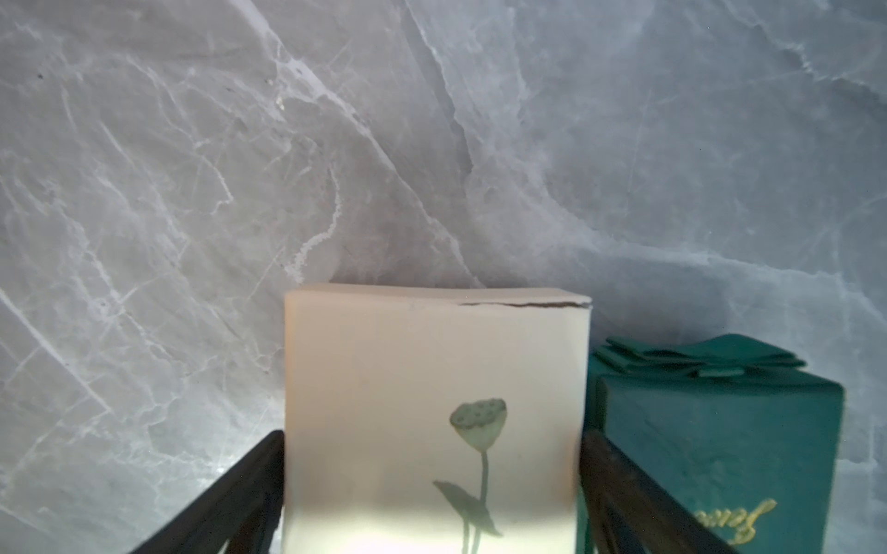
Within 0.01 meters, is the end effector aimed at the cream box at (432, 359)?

no

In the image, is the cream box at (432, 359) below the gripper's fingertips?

no

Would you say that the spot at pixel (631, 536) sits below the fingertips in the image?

yes

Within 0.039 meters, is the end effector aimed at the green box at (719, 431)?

no

